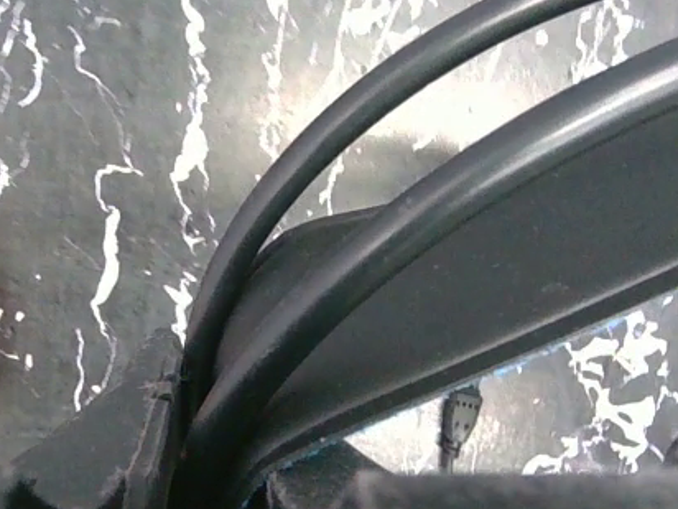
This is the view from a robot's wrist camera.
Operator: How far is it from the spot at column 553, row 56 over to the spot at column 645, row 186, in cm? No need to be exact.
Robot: About 28 cm.
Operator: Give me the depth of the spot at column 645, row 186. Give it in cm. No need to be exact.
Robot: About 9 cm.
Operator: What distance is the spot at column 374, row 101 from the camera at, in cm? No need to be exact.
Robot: About 10 cm.
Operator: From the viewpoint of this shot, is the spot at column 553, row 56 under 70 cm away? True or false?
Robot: True.
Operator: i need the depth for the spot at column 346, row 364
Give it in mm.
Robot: About 85 mm.
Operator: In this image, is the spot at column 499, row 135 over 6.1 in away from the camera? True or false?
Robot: False.
